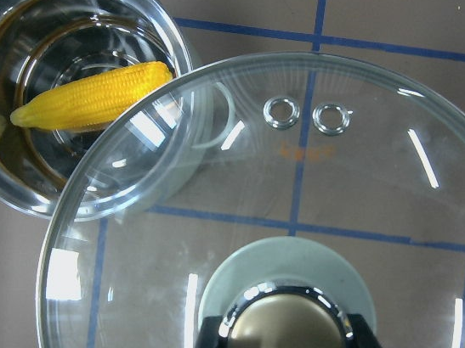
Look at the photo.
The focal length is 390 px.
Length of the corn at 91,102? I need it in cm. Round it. I'd guess 18 cm.
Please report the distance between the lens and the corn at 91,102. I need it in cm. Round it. Close to 42 cm.
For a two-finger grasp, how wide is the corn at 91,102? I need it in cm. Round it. That'd be about 5 cm.
